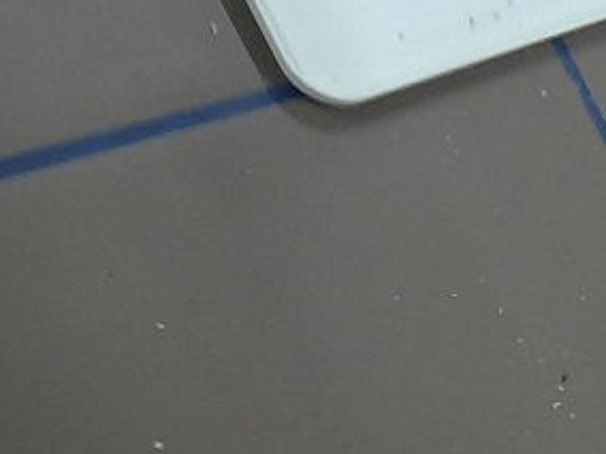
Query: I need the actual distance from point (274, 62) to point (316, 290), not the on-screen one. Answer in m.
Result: 0.120 m
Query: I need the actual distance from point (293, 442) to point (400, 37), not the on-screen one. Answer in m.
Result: 0.232 m
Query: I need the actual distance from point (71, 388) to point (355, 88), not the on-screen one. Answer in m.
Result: 0.216 m
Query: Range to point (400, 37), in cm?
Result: 54.5 cm
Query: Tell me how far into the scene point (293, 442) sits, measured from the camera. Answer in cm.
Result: 44.0 cm
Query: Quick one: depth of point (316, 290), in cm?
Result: 47.2 cm
